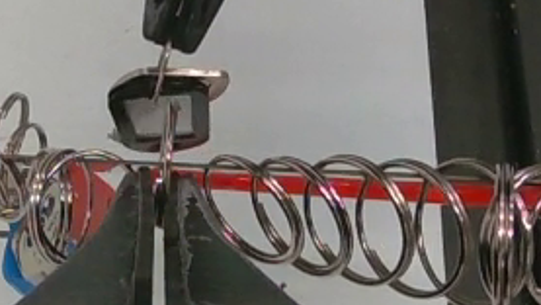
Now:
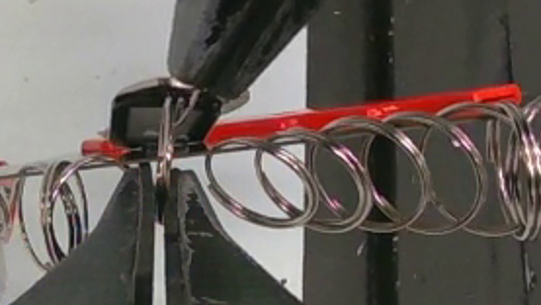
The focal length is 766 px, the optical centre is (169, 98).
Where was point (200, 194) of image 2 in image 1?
on the gripper
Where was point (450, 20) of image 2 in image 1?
out of view
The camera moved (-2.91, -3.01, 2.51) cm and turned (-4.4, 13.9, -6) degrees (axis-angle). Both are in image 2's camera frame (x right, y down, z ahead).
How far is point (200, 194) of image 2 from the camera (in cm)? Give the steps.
In image 1: it moves with the camera, so can't triangulate
Depth ~ 13.3 cm
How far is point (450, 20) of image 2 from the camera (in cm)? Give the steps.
In image 1: out of view, so can't triangulate
Depth ~ 38.0 cm
